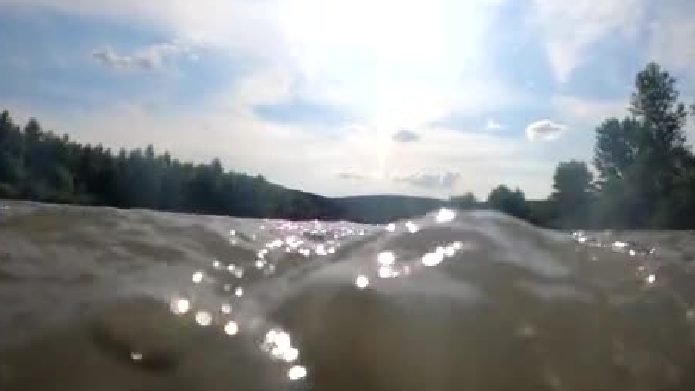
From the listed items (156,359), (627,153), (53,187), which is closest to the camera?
(156,359)

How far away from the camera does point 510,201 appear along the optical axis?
17.6m

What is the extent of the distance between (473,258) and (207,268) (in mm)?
798

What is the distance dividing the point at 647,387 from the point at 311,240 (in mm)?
1348

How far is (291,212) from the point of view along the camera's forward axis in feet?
174

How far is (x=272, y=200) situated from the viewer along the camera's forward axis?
5722 cm

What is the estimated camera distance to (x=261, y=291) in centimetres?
186

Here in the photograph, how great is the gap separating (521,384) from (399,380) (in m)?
0.26

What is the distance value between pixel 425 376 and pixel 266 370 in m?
0.34

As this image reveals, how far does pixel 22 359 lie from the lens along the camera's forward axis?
1348mm

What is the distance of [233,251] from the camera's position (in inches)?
90.4

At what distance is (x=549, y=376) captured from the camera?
151 centimetres

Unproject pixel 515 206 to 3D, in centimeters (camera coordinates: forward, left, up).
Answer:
(1699, -411, -26)

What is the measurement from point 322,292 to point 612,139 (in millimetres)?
37616

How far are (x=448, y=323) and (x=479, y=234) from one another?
0.62 m

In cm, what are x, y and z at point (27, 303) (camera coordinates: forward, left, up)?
(160, 78, -26)

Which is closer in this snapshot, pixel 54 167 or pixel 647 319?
pixel 647 319

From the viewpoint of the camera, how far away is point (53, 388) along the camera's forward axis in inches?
50.2

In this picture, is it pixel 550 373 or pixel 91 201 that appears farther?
pixel 91 201

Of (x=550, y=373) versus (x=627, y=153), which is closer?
(x=550, y=373)

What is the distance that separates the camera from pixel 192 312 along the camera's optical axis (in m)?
1.64

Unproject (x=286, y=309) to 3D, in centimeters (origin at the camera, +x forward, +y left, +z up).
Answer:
(170, 15, -29)

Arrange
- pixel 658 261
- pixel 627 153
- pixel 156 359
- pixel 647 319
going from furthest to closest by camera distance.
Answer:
pixel 627 153 > pixel 658 261 > pixel 647 319 > pixel 156 359
